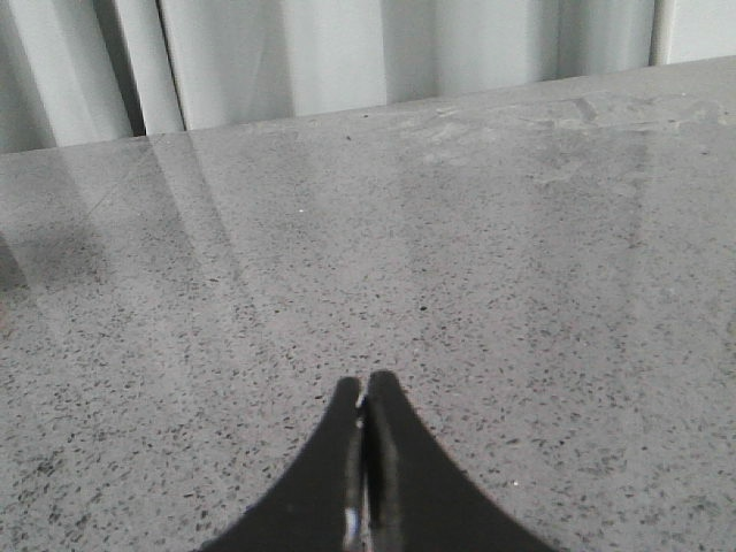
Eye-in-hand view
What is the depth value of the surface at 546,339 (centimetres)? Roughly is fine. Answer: Maybe 24 cm.
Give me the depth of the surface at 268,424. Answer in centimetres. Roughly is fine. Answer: Its depth is about 22 cm.
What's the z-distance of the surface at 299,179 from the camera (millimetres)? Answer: Somewhere near 461 mm.
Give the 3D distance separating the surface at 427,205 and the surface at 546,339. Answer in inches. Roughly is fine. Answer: It comes to 6 in.
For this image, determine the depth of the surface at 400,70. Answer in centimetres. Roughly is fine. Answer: It's 63 cm away.
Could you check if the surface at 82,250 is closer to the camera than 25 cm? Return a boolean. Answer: false
